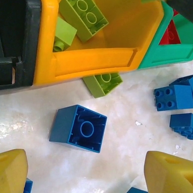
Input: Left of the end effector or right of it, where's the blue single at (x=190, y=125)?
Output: right
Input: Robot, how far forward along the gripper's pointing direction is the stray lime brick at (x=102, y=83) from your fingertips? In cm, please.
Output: 11.9 centimeters
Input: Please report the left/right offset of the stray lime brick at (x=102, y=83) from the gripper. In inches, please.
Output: 0.7 inches to the right
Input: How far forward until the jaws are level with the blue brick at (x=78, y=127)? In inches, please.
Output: 2.6 inches
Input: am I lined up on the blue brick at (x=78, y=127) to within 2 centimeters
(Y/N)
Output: N
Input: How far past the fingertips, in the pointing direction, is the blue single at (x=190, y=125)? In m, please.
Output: 0.138 meters
